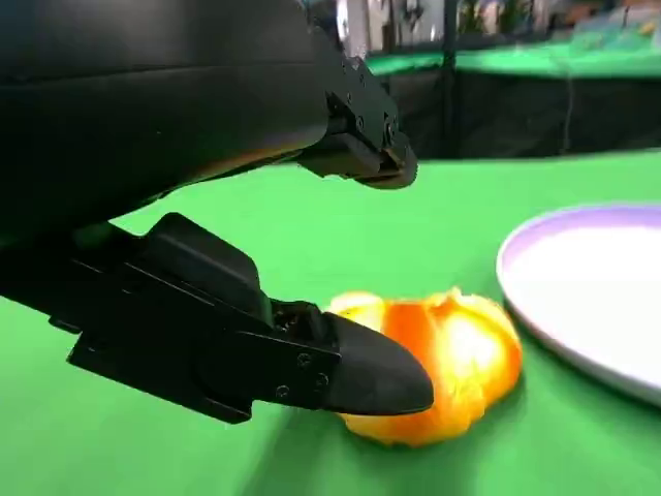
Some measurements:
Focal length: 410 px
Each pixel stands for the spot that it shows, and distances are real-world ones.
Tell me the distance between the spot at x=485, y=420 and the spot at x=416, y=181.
389 mm
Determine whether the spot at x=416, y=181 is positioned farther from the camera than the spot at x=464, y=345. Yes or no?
yes
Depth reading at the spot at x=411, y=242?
369 mm
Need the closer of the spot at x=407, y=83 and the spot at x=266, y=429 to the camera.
the spot at x=266, y=429
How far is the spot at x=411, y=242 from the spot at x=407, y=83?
656 mm
